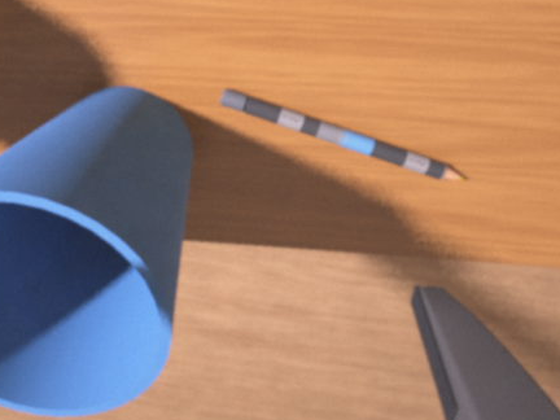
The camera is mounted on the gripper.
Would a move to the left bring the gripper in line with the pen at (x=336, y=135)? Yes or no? No
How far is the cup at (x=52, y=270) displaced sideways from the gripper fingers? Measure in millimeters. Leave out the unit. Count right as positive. -63
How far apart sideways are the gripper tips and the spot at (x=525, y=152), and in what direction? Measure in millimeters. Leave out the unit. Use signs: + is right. 129
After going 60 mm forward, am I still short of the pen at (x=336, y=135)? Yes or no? Yes
